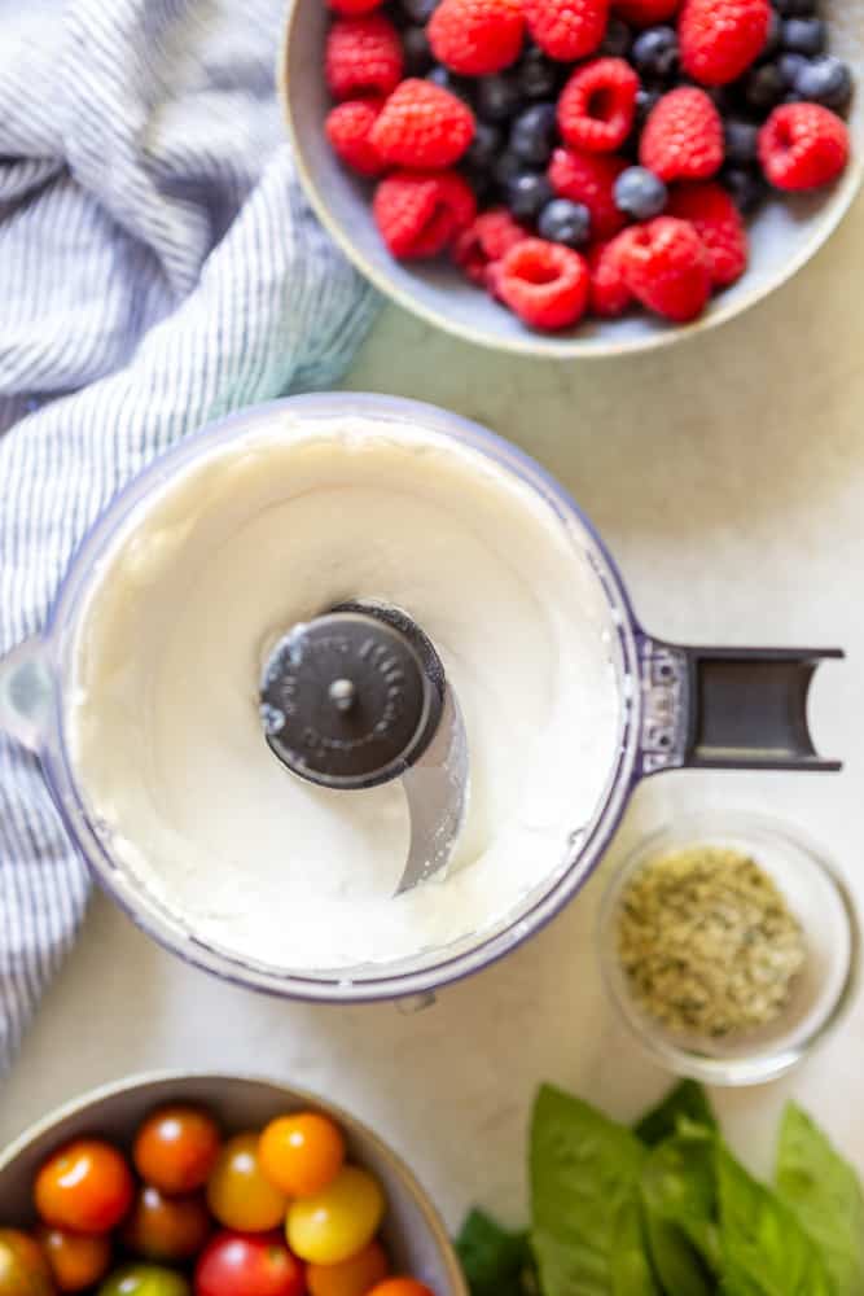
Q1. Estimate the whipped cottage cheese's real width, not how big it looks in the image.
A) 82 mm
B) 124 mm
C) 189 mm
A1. B) 124 mm

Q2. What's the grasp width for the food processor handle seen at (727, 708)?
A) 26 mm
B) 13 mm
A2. A) 26 mm

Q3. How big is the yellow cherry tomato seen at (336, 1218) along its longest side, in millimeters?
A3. 27 mm

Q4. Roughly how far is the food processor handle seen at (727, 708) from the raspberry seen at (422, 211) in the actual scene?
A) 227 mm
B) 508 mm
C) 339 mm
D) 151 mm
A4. D) 151 mm

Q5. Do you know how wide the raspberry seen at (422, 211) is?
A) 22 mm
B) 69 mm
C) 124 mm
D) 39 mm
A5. A) 22 mm

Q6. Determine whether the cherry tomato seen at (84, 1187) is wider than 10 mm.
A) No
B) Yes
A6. B) Yes

